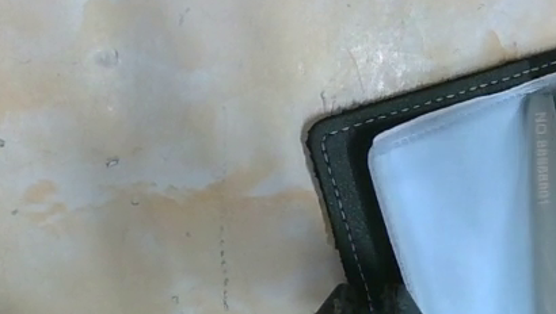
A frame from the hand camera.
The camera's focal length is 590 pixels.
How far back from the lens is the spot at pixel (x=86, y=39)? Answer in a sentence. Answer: It's about 12.8 cm away.
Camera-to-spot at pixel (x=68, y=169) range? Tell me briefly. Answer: Somewhere near 13.3 cm.
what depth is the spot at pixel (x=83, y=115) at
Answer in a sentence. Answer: I'd say 13.1 cm.
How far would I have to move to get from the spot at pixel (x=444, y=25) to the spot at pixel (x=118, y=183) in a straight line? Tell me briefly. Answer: 8.2 cm or so.
